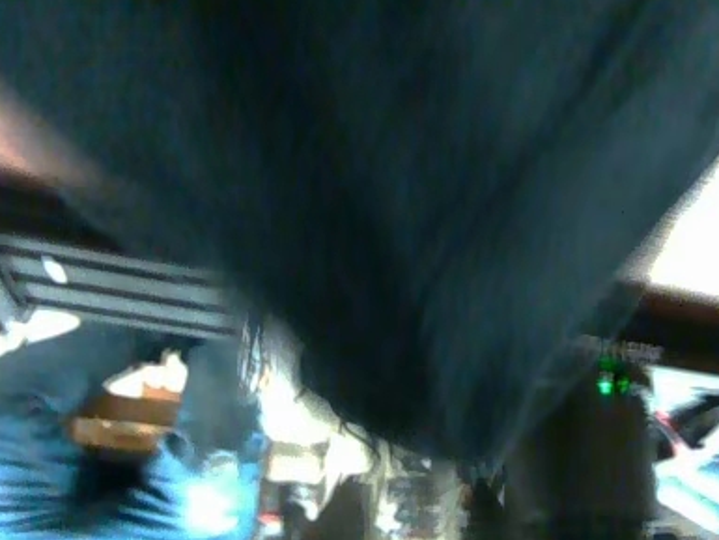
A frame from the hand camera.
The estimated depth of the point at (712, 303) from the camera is 24 centimetres.
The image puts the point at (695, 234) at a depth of 20 centimetres.
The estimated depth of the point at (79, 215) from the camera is 21 centimetres.
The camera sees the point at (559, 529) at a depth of 21 centimetres.
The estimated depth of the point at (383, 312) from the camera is 13 centimetres.
